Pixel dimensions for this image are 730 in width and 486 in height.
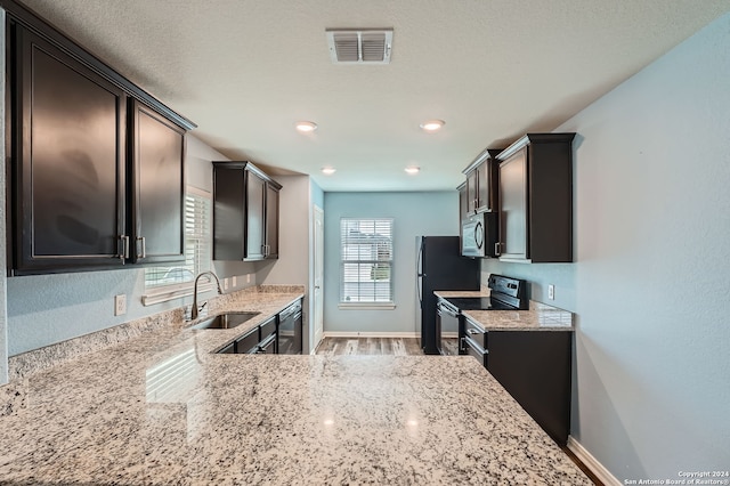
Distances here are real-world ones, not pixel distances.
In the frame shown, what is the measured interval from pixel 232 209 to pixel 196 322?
1.11 metres

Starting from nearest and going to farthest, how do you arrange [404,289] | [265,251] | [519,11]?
1. [519,11]
2. [265,251]
3. [404,289]

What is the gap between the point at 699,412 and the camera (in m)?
1.44

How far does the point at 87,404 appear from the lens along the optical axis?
1114 millimetres

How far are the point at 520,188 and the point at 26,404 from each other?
9.42 feet

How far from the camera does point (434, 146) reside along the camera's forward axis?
298 cm

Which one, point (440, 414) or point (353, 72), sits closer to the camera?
point (440, 414)

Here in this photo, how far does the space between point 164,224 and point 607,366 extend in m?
2.71

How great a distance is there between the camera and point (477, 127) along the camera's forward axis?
98.6 inches

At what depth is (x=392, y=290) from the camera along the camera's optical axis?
5.36 metres

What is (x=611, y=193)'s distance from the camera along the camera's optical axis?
198 centimetres

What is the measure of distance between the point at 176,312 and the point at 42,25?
6.00 feet

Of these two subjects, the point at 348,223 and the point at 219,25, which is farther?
the point at 348,223

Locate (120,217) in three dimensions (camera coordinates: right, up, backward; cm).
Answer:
(-112, 12, -153)

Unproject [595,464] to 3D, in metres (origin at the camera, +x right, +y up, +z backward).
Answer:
(1.44, -1.38, -2.08)

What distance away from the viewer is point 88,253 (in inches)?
53.2

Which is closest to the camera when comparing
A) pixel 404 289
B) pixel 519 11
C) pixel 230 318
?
pixel 519 11

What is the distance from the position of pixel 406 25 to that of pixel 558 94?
115 cm

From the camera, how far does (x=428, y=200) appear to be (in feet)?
17.6

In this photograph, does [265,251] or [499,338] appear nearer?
[499,338]

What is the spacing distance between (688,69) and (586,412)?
6.61ft

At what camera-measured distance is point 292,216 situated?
423cm

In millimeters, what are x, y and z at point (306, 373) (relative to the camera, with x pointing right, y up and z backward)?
(-244, -543, -1388)
